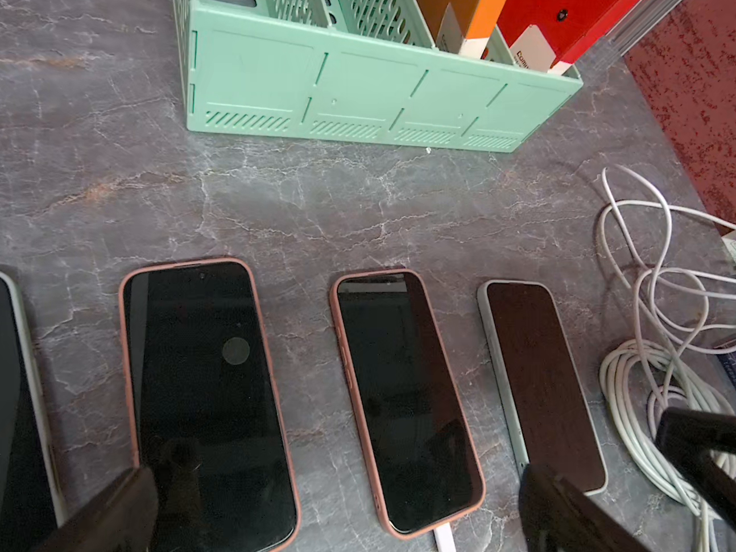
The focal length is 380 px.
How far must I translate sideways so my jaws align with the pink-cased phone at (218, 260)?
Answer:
Laterally, the pink-cased phone at (218, 260) lies away from the gripper tips by 2.9 inches left.
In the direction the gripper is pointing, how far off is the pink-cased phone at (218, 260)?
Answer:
In the pointing direction, the distance still to close between the jaws and the pink-cased phone at (218, 260) is 5.8 inches.
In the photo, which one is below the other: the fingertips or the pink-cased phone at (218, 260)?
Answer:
In the photo, the fingertips are below the pink-cased phone at (218, 260).
